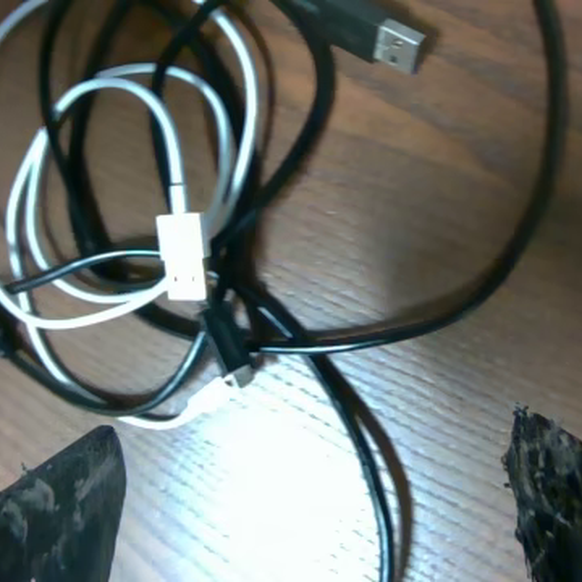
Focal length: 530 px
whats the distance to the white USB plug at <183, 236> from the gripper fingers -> roughly 3.4in
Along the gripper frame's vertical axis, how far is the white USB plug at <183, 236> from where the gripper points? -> up 0.8in
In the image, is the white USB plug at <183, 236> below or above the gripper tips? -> above
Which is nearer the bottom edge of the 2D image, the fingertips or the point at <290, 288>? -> the fingertips
